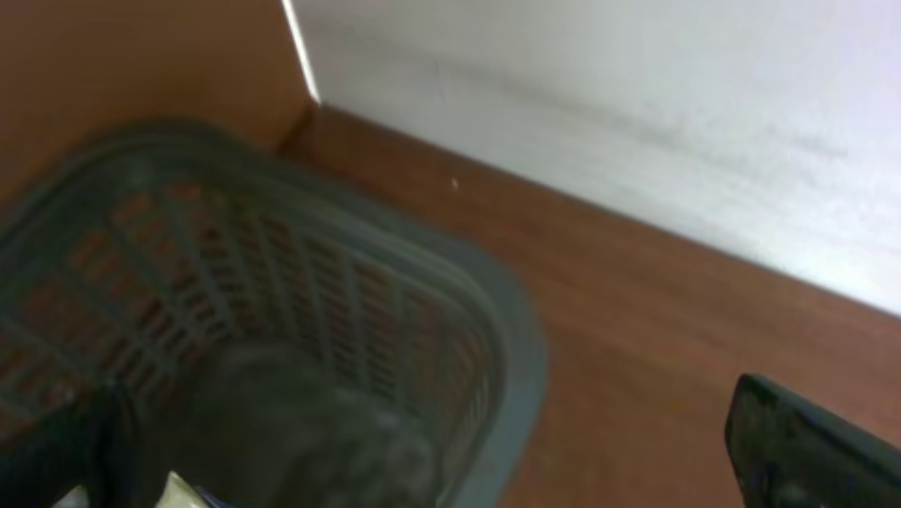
Input: 18cm forward along the gripper axis — would that still leave it short of the grey slotted basket @ x=181, y=245?
1: No
2: Yes
Output: 2
Input: Estimate the left/right move needed to align the gripper with the grey slotted basket @ x=181, y=245.
1: right by 18.1cm
2: left by 18.1cm
Output: 2
